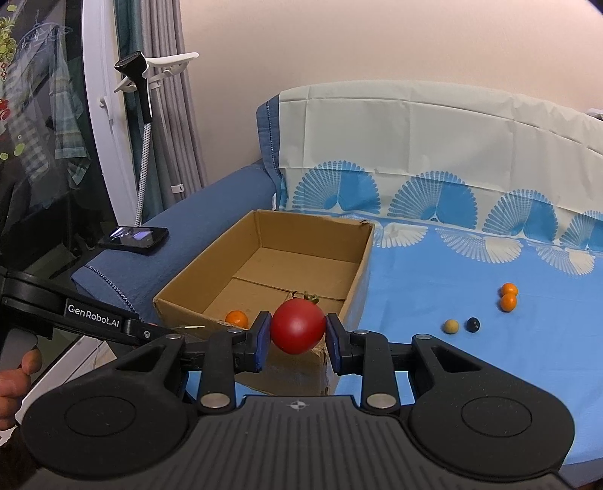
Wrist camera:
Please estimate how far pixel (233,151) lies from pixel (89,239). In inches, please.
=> about 47.7 in
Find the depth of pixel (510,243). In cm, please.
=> about 63.7 cm
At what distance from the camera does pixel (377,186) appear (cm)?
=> about 77.3 cm
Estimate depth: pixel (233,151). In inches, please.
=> about 44.1 in
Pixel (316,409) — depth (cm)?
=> about 5.5 cm
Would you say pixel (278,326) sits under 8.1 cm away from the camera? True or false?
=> false
